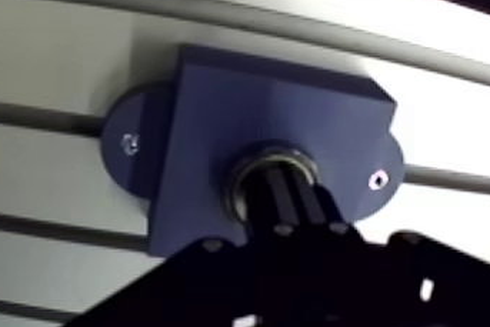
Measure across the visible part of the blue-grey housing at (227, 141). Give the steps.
Physical span: about 10.5 cm
Edge pixels: (104, 165), (395, 109)
Span in pixels = sqrt((395 - 104)^2 + (165 - 109)^2) = 296 px
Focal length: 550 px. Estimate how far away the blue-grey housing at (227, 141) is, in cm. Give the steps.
Distance = focal length * physical span / span in pixels = 550 * 10.5 / 296 = 19.5 cm
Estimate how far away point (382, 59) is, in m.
0.199
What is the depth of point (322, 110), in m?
0.178
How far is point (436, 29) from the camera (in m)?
0.192
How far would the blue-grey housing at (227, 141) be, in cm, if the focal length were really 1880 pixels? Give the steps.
Distance = focal length * physical span / span in pixels = 1880 * 10.5 / 296 = 66.7 cm
